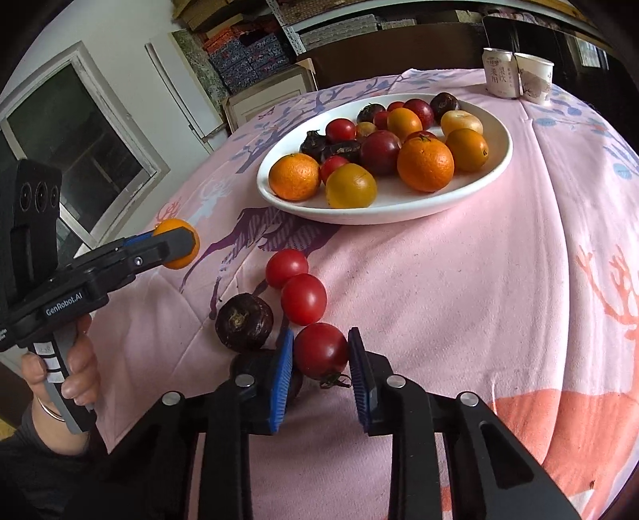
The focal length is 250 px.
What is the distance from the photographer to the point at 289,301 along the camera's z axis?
143 millimetres

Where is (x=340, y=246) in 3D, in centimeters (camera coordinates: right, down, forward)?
(1.4, -1.9, 18.3)

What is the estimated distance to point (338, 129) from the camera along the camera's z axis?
0.738 feet

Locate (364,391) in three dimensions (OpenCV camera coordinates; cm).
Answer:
(1.5, 4.1, 7.7)

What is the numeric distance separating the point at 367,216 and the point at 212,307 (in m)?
0.151

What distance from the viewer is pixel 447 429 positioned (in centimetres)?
6.3

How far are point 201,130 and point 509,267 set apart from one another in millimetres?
1648

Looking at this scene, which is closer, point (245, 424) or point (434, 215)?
point (245, 424)

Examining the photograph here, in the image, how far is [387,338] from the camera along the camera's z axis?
13.0 cm

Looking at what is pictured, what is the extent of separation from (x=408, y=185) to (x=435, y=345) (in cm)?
12.8

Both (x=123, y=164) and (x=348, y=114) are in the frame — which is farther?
(x=123, y=164)

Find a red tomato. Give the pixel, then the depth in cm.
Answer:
(320, 350), 11.2 cm

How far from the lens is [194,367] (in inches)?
6.60

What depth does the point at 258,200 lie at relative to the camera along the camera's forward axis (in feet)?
0.912

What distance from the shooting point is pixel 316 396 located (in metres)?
0.123

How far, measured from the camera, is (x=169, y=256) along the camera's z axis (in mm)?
132

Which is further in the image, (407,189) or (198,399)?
(407,189)

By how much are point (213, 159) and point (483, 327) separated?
0.575 meters
